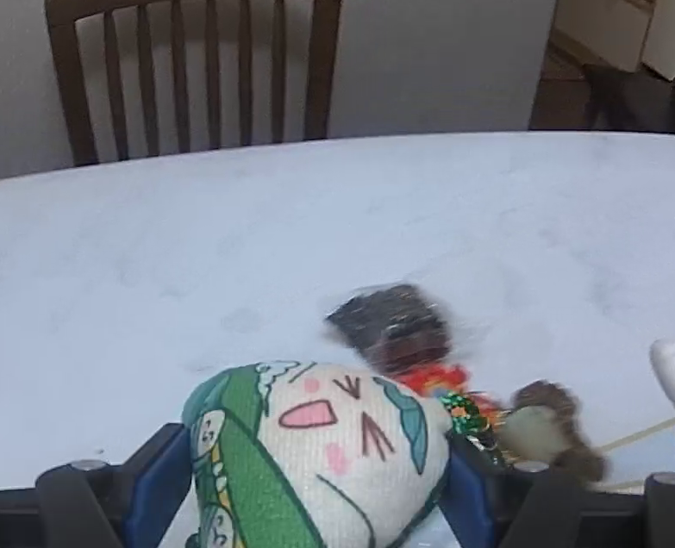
**Please tell me the depth of the spot at (237, 260) as seen from the camera.
[A] 11.1 cm
[B] 20.5 cm
[C] 70.1 cm
[D] 37.9 cm**
D

**Checking: how far is the spot at (136, 314) from my camera right now?
[A] 114.0 cm
[B] 18.4 cm
[C] 62.0 cm
[D] 33.8 cm**
D

**How far back from the lens is the spot at (21, 268)?
[A] 78.5 cm
[B] 24.1 cm
[C] 53.0 cm
[D] 35.8 cm**
D

**Depth to the spot at (291, 489), please.
[A] 22.6 cm
[B] 12.2 cm**
B

**How much distance lies between the spot at (48, 185) and the spot at (237, 260), point to point?
[A] 8.2 cm
[B] 16.3 cm
[C] 11.5 cm
[D] 22.9 cm**
B

**Between the spot at (441, 364) and the spot at (48, 185), what's closest to the camera?
[A] the spot at (48, 185)
[B] the spot at (441, 364)**
B

